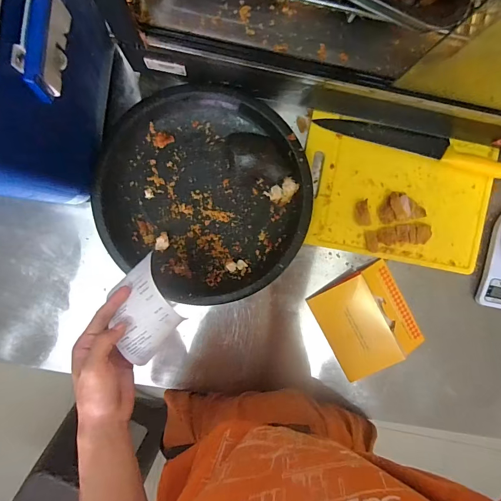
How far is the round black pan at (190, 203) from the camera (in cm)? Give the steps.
Edge pixels: (91, 195), (313, 195)
Physical size ≈ 36.7 cm
Size in the image = 313 - 91 = 222 px
Focal length ≈ 350 px
Distance from the camera = focal length · physical size / size in the image = 350 · 36.7 / 222 = 57.9 cm
